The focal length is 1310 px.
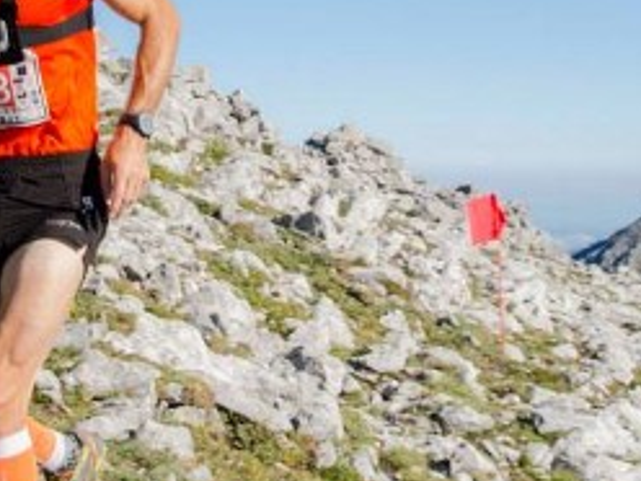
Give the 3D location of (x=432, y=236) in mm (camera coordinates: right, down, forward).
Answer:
(2119, -83, 24976)

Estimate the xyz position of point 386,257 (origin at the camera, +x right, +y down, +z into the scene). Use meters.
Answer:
(1.11, 0.28, 22.38)

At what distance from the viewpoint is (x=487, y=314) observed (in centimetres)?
2187

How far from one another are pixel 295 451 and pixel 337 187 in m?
13.1

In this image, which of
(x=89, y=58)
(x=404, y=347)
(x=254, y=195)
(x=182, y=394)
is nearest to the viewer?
(x=89, y=58)

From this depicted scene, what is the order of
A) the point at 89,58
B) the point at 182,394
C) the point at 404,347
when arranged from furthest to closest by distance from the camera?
the point at 404,347, the point at 182,394, the point at 89,58

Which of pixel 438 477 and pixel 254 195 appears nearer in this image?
pixel 438 477

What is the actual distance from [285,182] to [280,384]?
10371mm

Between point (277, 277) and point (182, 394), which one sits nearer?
point (182, 394)

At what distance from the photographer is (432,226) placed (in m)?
26.1

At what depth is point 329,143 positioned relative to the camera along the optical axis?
3263 cm

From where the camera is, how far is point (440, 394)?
52.9 feet

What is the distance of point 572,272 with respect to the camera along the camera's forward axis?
32.0 m

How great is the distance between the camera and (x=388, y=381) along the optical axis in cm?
1621

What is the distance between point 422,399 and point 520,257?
14759 millimetres

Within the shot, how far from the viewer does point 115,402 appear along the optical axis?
38.0 feet

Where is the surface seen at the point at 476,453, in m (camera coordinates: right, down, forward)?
(1.66, 2.26, 14.26)

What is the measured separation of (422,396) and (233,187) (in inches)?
288

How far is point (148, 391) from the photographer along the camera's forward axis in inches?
470

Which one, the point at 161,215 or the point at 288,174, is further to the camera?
the point at 288,174

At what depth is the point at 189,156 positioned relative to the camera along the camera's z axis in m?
22.4

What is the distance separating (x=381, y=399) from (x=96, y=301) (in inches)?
146

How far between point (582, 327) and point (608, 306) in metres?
4.44
